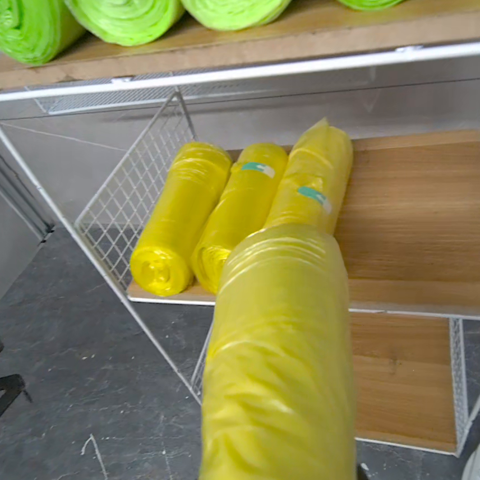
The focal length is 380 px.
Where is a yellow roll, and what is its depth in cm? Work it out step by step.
Location: (197, 176)
Opposite edges: (152, 293), (205, 143)
Apparent size = √((205 - 152)² + (293 - 143)²) = 159 px
Physical size ≈ 13.4 cm
Depth = focal length × physical size / apparent size = 380 × 13.4 / 159 = 32.0 cm
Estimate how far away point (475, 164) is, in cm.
31.9
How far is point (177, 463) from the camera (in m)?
0.47
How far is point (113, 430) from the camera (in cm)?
51.1
